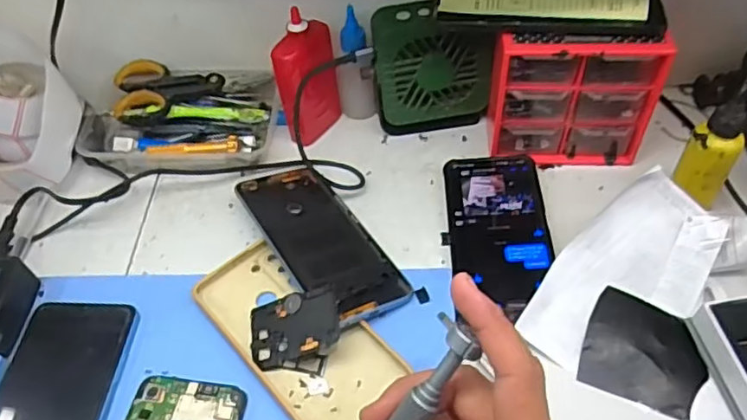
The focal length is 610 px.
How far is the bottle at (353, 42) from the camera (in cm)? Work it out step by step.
Endpoints: (349, 4), (359, 119)
Real size ≈ 10.3 cm
Size in the image = √((359 - 349)² + (119 - 4)²) = 115 px
Distance from the camera = focal length · real size / size in the image = 610 · 10.3 / 115 = 54.6 cm
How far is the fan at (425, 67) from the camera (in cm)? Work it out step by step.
Endpoints: (429, 0), (429, 131)
Real size ≈ 11.6 cm
Size in the image = 131 - 0 = 131 px
Distance from the camera = focal length · real size / size in the image = 610 · 11.6 / 131 = 54.0 cm
